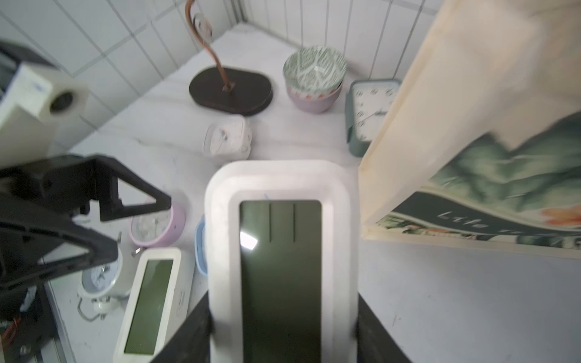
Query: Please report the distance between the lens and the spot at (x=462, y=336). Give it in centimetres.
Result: 26.1 centimetres
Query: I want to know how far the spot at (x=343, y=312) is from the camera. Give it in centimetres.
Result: 7.1 centimetres
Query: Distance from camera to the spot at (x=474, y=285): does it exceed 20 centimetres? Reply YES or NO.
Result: YES
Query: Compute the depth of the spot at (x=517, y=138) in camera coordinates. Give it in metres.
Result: 0.120 metres
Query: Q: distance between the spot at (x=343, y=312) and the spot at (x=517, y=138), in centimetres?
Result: 14.4 centimetres
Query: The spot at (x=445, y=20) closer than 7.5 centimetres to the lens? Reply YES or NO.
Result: NO
